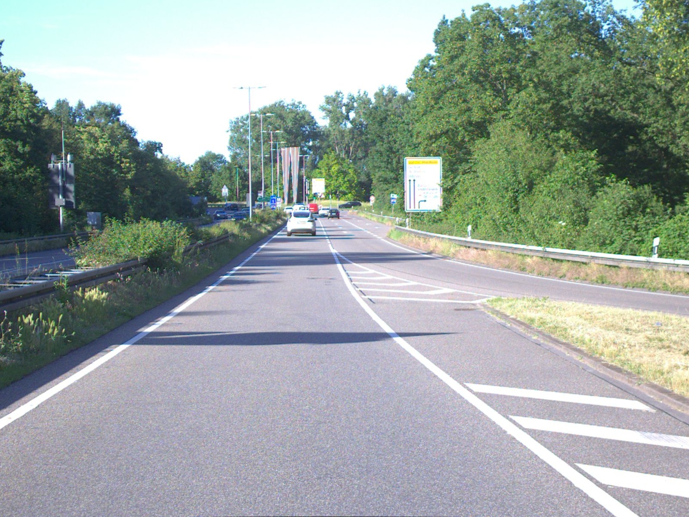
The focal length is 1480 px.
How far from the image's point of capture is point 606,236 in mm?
51265

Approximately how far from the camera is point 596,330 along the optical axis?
68.2 feet

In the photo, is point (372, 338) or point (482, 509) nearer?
point (482, 509)

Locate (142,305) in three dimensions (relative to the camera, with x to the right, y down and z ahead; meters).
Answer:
(-3.58, 0.82, 26.06)

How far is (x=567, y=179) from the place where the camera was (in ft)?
201

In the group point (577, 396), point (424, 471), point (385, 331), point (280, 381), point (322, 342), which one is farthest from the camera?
point (385, 331)

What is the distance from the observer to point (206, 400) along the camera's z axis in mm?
13020

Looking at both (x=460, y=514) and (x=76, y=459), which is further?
(x=76, y=459)

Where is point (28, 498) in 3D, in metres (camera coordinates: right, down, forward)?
(-1.81, 1.36, 8.40)

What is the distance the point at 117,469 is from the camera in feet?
30.8

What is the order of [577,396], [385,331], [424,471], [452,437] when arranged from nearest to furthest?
1. [424,471]
2. [452,437]
3. [577,396]
4. [385,331]

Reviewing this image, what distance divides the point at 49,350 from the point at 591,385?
20.8 feet

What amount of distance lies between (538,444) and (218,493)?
2933mm

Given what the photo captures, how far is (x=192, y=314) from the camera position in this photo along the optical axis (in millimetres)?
24872

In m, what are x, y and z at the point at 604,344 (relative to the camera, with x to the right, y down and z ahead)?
(3.17, 1.04, 18.02)

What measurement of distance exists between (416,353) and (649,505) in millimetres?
9720

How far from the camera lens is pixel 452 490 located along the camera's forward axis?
8.68 metres

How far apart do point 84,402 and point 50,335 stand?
503cm

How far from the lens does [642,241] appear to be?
161 ft

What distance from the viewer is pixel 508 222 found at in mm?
64733

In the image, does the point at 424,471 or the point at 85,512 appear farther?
the point at 424,471

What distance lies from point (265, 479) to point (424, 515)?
1432 millimetres

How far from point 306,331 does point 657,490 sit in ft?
42.8
